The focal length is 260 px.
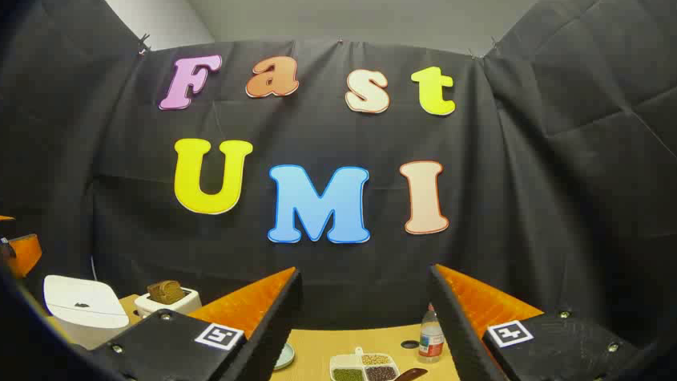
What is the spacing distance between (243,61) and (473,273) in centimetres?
145.1

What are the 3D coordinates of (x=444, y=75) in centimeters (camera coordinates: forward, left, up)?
(108.7, -52.2, 64.0)

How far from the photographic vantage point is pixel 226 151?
941 millimetres

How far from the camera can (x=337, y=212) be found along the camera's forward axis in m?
0.951

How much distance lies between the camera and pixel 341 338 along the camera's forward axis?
701 mm

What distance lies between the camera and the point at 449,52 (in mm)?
1123

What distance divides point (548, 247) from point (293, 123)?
3.586ft

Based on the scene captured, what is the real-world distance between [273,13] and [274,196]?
8.430ft

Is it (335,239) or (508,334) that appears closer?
(508,334)

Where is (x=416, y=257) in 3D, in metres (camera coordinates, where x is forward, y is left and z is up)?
(0.927, -0.289, -0.295)

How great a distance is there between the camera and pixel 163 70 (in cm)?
97.1

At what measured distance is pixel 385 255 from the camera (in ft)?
3.053

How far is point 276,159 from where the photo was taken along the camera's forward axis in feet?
3.179

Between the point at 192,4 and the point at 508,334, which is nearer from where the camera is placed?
the point at 508,334

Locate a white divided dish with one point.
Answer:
(364, 369)

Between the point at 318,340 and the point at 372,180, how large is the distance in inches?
27.02

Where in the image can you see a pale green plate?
(284, 354)

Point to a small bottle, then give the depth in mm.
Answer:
[432,342], 496 mm

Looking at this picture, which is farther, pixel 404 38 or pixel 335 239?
pixel 404 38

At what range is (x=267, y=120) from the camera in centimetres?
98.8
